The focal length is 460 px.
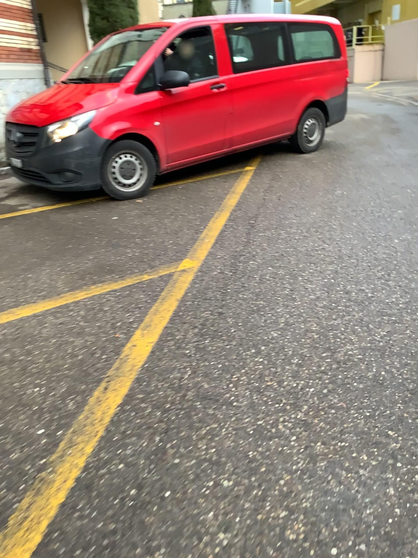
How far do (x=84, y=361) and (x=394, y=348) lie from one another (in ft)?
5.00

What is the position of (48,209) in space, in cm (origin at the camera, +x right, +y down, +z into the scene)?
(-173, -69, 496)

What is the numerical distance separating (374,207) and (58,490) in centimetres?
385

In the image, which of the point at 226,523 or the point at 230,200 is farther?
the point at 230,200

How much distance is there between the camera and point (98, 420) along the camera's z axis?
1900 mm

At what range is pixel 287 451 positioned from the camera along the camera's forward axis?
170 cm

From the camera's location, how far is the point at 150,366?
224cm

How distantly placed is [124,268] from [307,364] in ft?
5.45

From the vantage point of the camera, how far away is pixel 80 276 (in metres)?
3.26

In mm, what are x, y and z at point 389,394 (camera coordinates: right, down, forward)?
(765, 511, 1937)

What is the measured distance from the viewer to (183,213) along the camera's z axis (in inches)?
179

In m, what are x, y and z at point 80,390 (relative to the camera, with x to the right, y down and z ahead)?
(-0.58, 0.53, 2.09)

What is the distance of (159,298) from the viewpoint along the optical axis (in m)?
2.89

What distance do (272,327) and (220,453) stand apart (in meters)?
0.94

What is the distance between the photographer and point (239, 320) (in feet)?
8.50

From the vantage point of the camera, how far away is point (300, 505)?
1490 mm

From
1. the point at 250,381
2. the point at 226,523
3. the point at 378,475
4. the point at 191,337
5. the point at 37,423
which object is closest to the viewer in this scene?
the point at 226,523

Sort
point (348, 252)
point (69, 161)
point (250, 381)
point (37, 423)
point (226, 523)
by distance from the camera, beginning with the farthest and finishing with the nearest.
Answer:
point (69, 161) > point (348, 252) > point (250, 381) > point (37, 423) > point (226, 523)

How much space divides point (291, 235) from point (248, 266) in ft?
2.38

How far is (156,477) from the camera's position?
63.9 inches

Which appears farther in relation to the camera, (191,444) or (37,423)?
(37,423)

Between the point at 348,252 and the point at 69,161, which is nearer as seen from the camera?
the point at 348,252

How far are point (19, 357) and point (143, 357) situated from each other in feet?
2.12
